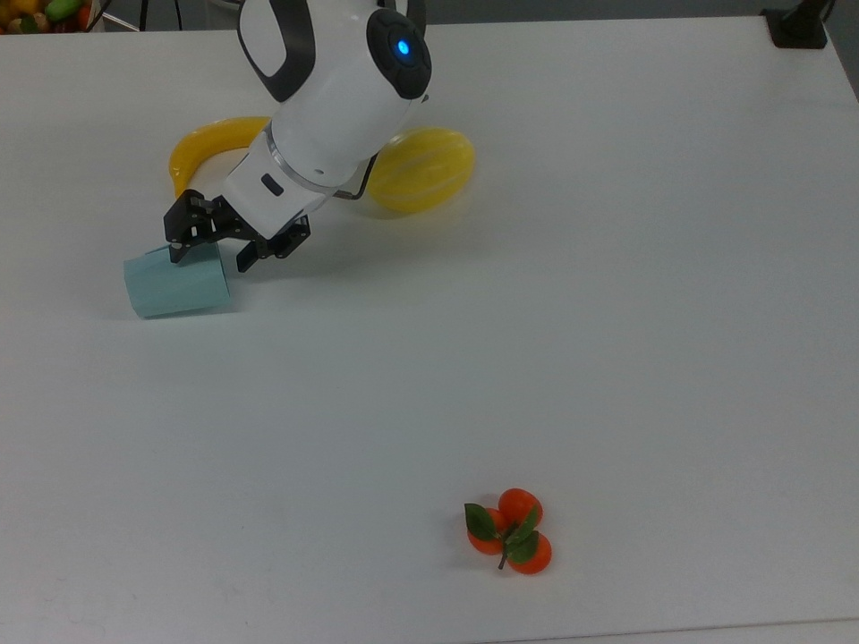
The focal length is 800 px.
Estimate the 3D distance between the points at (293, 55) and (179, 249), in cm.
27.2
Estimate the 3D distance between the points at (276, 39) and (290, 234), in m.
0.240
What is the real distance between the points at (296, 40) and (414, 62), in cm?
9.5
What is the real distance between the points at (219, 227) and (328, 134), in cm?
19.5
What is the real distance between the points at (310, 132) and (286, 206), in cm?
6.8
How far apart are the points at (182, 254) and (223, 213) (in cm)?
8.5
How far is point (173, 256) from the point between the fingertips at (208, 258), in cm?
4.6
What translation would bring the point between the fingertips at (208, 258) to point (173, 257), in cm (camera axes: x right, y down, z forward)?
-3.3, 0.1, -3.2
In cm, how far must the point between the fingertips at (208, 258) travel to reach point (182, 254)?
4.7
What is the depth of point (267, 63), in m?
0.654
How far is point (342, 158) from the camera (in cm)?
66.7
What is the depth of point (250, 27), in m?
0.662
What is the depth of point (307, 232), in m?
0.834
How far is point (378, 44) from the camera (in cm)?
60.0
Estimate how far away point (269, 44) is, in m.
0.645
